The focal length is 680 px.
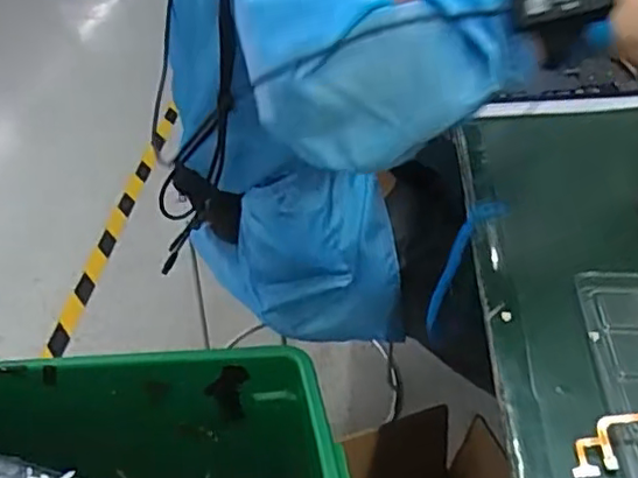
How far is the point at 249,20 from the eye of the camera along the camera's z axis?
0.550 meters

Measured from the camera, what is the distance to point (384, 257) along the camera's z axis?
2.894 feet

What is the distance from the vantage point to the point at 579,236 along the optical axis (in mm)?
774

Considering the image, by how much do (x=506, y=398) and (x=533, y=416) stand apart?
0.076 ft

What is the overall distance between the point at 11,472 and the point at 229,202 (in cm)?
39.8

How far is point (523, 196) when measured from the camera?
76.0 cm

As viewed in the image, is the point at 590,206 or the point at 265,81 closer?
the point at 265,81

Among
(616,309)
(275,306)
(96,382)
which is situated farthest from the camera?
(275,306)

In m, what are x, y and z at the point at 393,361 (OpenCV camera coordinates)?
(0.151, 0.245, 1.379)

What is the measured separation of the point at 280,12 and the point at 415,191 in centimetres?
45.1

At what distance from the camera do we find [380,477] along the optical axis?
980 millimetres

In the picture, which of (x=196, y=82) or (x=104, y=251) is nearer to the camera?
(x=196, y=82)

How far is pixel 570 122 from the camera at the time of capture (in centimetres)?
72.3

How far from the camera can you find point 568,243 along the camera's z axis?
77.8 cm

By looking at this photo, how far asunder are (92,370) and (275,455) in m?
0.213

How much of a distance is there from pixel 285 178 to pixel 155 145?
1.370 metres

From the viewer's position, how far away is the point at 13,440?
0.720 metres

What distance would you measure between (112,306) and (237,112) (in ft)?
3.893

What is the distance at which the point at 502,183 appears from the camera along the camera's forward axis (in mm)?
753

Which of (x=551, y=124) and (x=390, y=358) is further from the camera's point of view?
(x=390, y=358)

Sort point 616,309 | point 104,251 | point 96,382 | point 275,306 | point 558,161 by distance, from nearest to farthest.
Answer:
point 616,309 < point 96,382 < point 558,161 < point 275,306 < point 104,251

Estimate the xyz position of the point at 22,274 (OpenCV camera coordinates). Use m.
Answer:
(-0.758, 0.089, 1.795)

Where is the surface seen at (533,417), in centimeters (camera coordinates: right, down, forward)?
(13.4, 11.1, 42.7)
